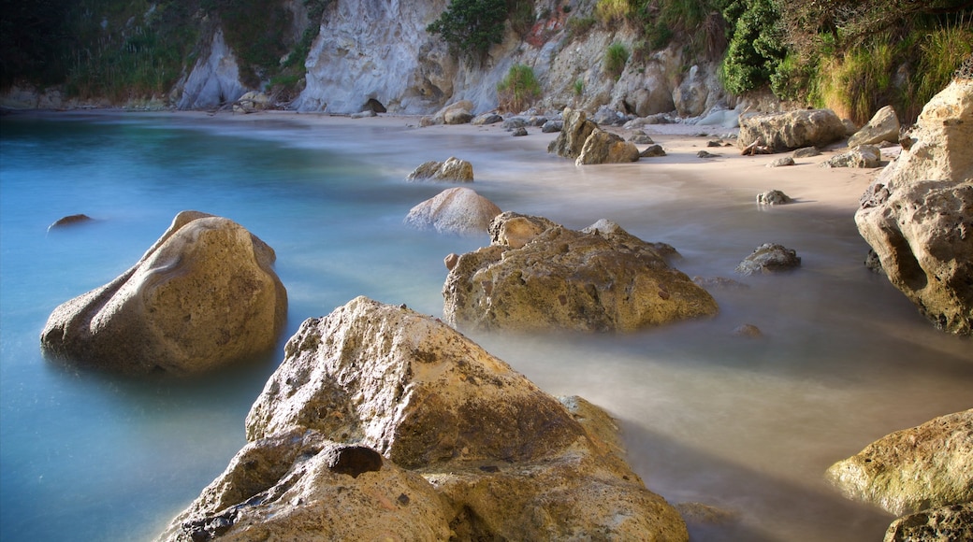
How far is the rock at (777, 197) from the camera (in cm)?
793.4
